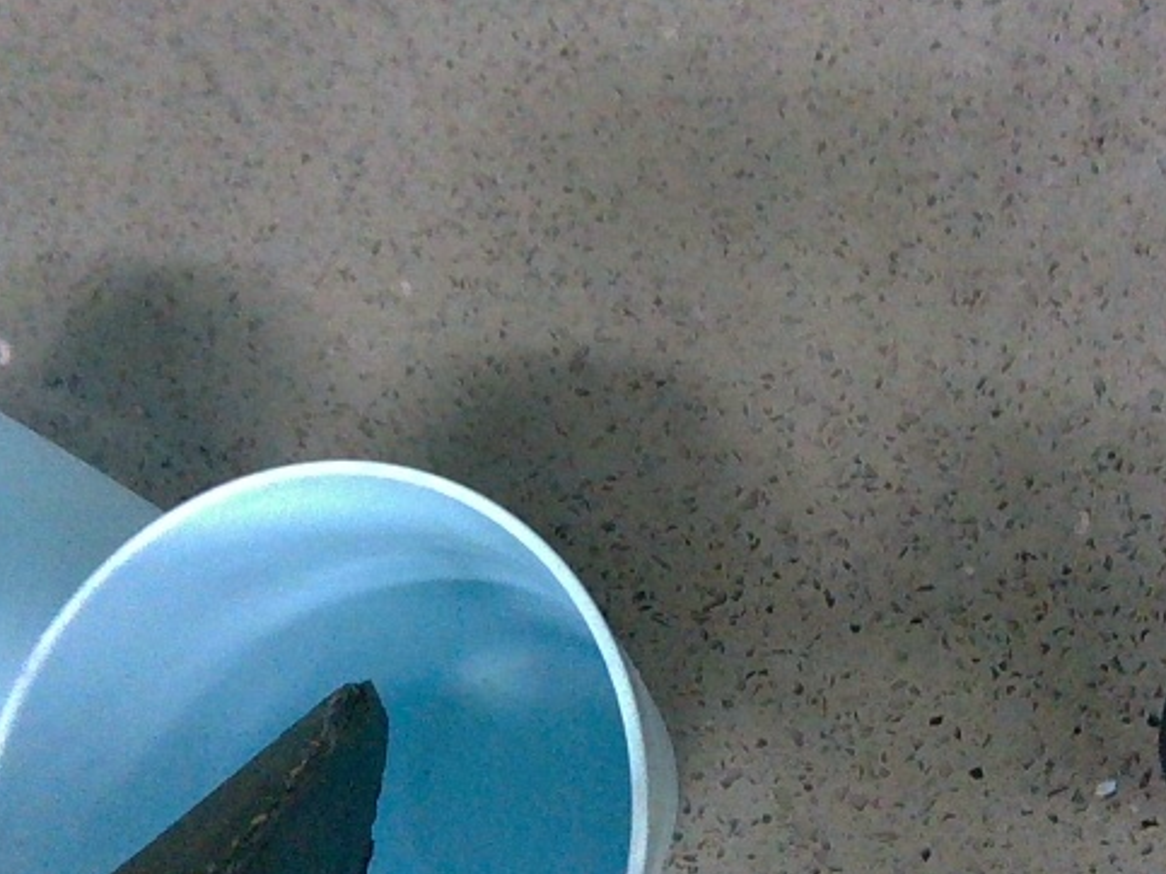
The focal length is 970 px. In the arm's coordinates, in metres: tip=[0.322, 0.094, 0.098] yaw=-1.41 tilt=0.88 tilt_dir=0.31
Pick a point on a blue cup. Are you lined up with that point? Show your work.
Blue cup: pixel (298, 583)
Going straight down, the gripper lands at: (789, 757)
Error right in the image: about -0.068 m
Error up in the image: about 0.021 m
Image right, in the arm's axes = (cos(yaw), sin(yaw)) = (cos(-1.41), sin(-1.41)) = (0.160, -0.987)
Image up, in the arm's axes = (-sin(yaw), cos(yaw)) = (0.987, 0.160)
Move = error right * image right + error up * image up = -0.068 * (0.160, -0.987) + 0.021 * (0.987, 0.160) = (0.010, 0.070) m
Goal = tip + move = (0.322, 0.094) + (0.010, 0.070) = (0.332, 0.164) m
Distance to move = sqrt(0.010^2 + 0.070^2) = 0.071 m
Lined up (within 0.02 m)? 0.071 >= 0.02, so no
